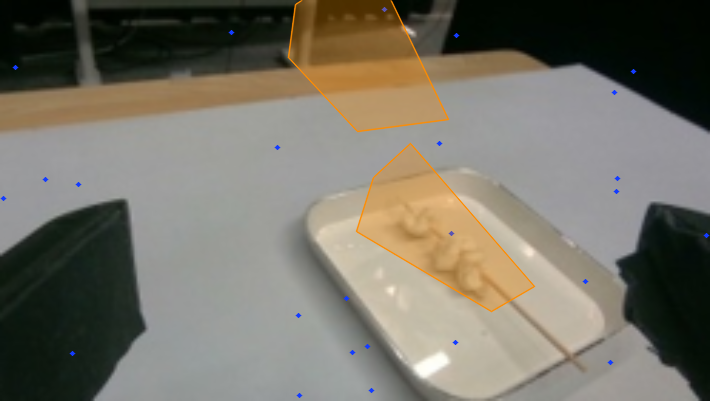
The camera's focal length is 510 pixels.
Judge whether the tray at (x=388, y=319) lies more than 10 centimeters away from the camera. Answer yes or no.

yes

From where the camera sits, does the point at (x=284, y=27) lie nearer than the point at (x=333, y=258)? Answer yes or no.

no

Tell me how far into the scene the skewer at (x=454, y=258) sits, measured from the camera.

29.9 centimeters

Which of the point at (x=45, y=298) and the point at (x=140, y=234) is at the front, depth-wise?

the point at (x=45, y=298)

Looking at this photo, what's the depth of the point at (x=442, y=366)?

24.9 centimeters

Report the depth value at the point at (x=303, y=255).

29.5 centimeters

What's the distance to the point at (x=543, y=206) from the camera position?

38.1 centimeters

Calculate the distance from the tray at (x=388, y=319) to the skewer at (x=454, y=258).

5.9 centimeters

